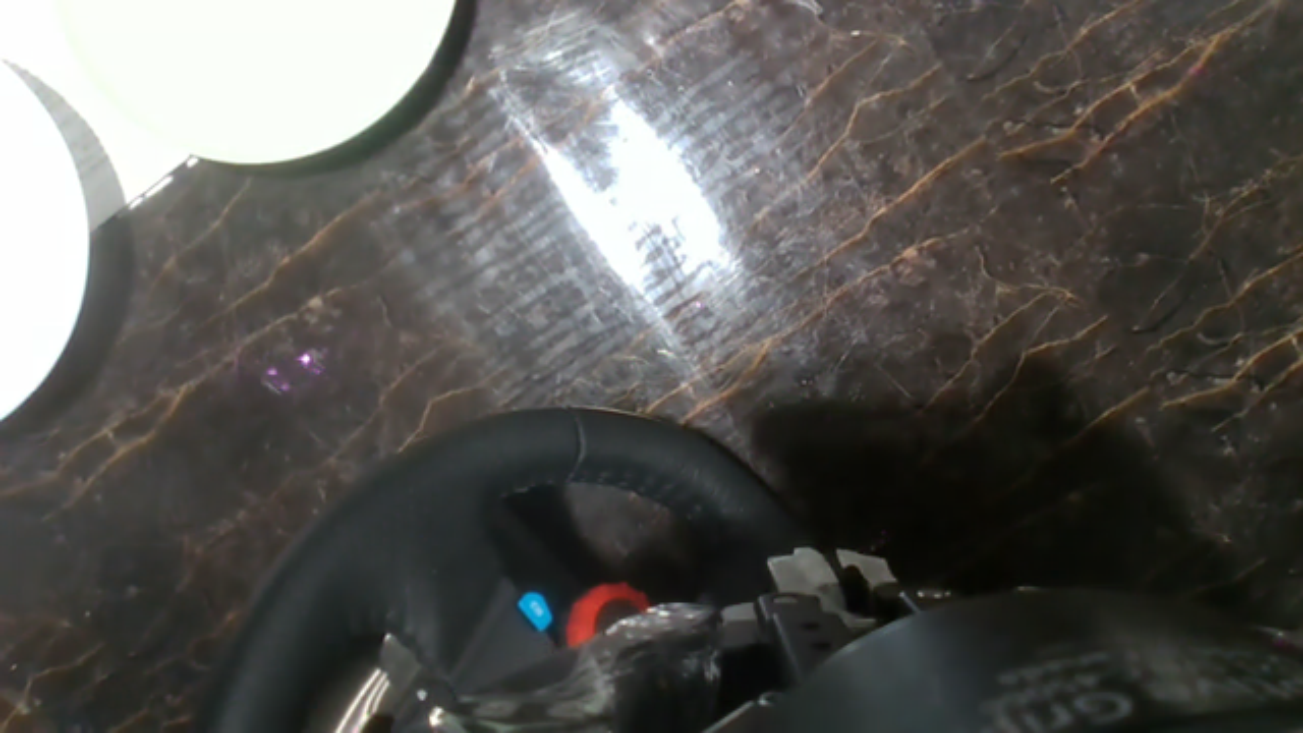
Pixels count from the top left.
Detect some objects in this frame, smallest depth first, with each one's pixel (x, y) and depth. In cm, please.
black steering wheel: [408, 554]; 29.6 cm
white round plate: [43, 212]; 43.9 cm
white round plate: [249, 82]; 44.9 cm

